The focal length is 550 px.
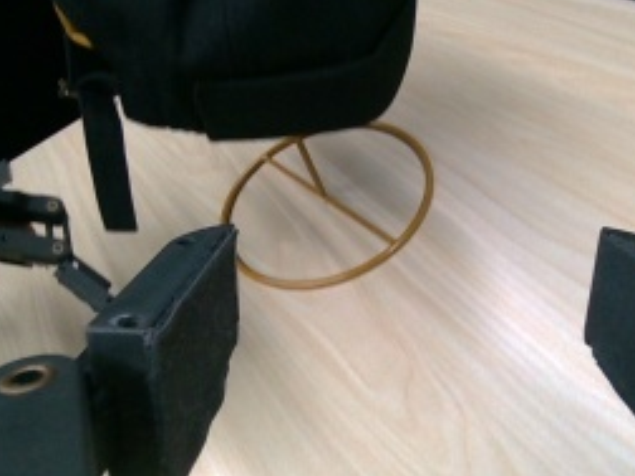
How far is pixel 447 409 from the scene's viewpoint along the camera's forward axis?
27.7cm

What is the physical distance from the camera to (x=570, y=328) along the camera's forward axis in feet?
0.919

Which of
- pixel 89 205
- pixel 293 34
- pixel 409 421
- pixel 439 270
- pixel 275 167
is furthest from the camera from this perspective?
pixel 89 205

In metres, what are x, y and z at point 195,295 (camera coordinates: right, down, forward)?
(-0.017, 0.008, 0.078)

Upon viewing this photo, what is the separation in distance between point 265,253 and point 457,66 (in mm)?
227

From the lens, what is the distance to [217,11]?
0.209 metres

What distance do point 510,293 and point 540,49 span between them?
0.235 meters

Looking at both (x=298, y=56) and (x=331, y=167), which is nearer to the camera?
(x=298, y=56)

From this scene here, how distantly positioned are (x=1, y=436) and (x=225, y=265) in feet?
0.132

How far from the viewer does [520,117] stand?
1.280 feet

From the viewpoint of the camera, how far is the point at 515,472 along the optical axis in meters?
0.248

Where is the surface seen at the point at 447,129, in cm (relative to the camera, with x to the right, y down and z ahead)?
(9.9, -8.2, 40.6)

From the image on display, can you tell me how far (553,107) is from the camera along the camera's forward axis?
38.5cm

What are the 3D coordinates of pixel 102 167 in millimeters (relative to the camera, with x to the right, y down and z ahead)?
(-107, -35, 281)

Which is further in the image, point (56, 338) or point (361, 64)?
point (56, 338)

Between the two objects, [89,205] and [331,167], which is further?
[89,205]

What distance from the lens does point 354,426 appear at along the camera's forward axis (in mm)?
288

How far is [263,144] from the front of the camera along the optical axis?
469 millimetres

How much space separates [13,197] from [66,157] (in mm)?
305

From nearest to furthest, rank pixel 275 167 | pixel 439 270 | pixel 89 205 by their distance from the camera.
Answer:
1. pixel 439 270
2. pixel 275 167
3. pixel 89 205

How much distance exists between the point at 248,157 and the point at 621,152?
284mm

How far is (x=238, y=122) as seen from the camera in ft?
0.763

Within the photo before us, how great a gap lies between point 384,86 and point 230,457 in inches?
8.24
